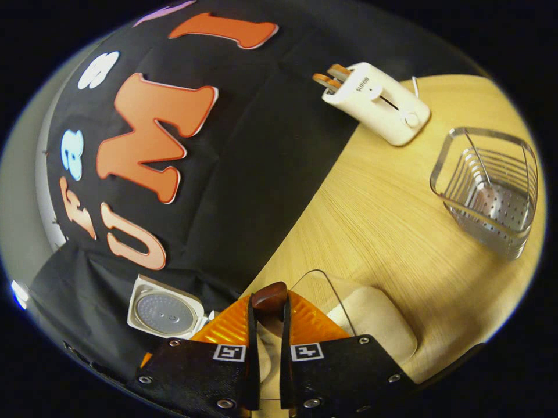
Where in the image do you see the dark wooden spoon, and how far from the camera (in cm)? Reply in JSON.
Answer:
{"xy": [269, 295], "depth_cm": 11.1}

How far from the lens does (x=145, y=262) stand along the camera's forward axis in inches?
22.67

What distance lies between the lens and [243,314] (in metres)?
0.10

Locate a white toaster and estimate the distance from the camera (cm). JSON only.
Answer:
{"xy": [375, 101], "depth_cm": 21.3}

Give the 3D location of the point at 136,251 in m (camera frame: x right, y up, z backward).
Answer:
(-0.545, -0.183, -0.546)

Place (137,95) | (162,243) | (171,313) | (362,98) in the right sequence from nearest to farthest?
(362,98), (137,95), (171,313), (162,243)

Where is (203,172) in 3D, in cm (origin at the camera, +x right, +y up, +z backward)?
(-18.9, 10.5, -43.2)

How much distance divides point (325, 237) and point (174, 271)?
0.61 m

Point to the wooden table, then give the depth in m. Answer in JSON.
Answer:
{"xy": [387, 220], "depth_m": 0.279}

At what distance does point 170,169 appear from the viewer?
40.5cm

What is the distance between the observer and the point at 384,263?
0.24 m

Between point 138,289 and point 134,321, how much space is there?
5.57 inches

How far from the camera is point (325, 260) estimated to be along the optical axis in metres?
0.38

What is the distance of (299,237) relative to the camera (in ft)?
1.75

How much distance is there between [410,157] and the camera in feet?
0.87

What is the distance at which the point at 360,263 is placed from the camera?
0.29m

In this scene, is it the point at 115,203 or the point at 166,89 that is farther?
the point at 115,203

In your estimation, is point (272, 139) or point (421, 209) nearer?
point (421, 209)

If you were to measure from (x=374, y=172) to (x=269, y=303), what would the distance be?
0.36 m

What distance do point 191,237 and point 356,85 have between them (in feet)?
1.97

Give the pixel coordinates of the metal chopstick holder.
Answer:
(492, 191)
